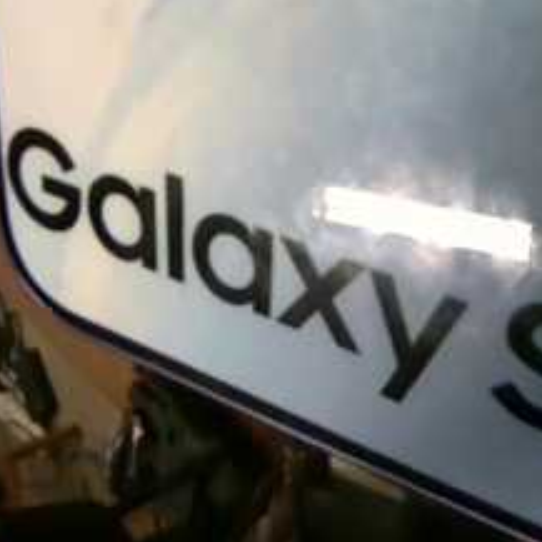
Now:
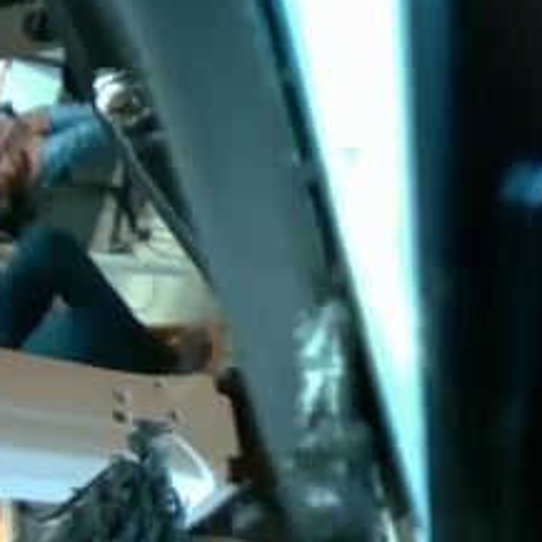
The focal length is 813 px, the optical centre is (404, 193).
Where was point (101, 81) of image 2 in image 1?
moved
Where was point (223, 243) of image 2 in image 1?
moved
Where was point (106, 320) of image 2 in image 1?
out of view
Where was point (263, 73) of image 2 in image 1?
moved
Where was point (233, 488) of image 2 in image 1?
out of view
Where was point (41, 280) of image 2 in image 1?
out of view
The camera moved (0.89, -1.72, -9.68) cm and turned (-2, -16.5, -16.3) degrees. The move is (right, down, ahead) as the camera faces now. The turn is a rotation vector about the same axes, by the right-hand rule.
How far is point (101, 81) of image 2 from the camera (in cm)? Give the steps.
Match in image 1: it moved, so can't triangulate
Depth: about 9.4 cm
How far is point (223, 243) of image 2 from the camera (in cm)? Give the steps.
Match in image 1: it moved, so can't triangulate
Depth: about 5.8 cm
